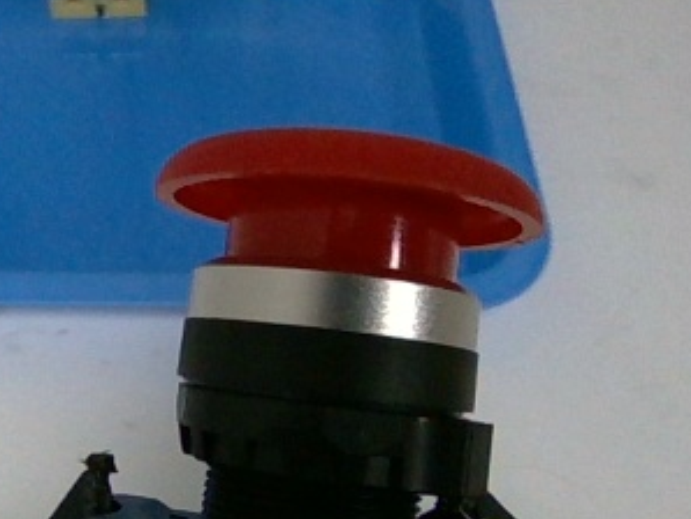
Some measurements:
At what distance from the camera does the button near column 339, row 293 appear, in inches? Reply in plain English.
The button near column 339, row 293 lies at roughly 3.2 in from the camera.

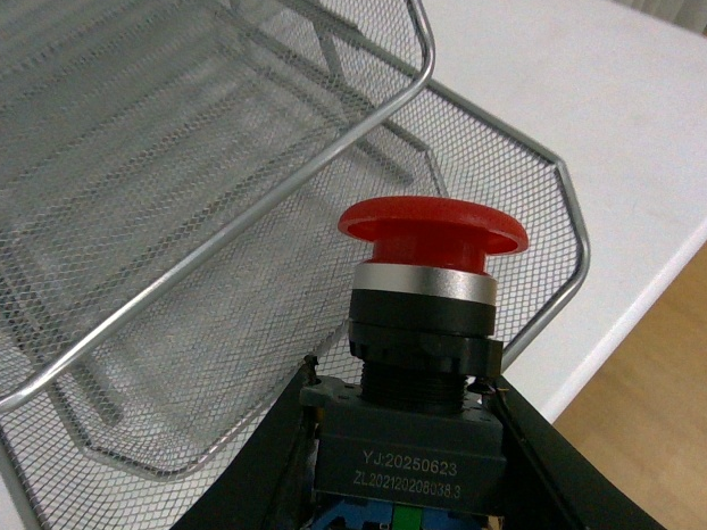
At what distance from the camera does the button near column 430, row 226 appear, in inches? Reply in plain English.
The button near column 430, row 226 lies at roughly 3.2 in from the camera.

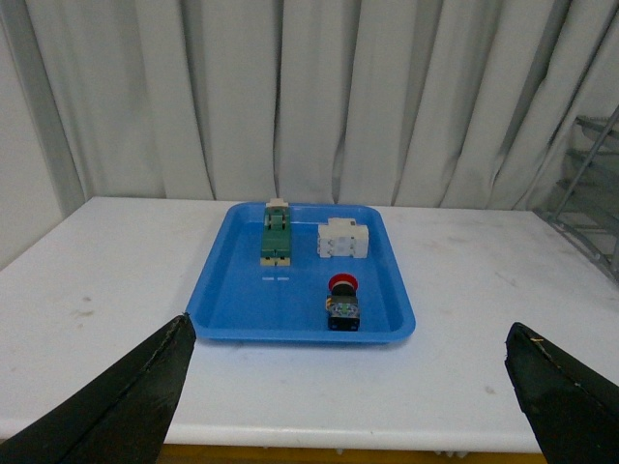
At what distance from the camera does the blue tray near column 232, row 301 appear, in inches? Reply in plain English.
The blue tray near column 232, row 301 lies at roughly 19.6 in from the camera.

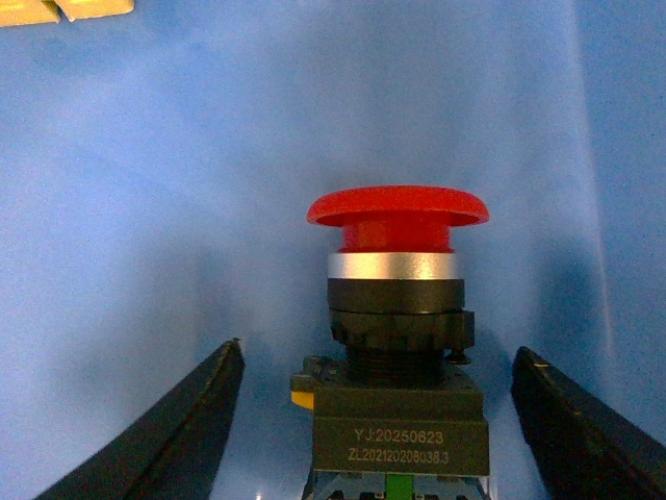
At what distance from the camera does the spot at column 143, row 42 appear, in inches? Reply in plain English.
The spot at column 143, row 42 lies at roughly 5.0 in from the camera.

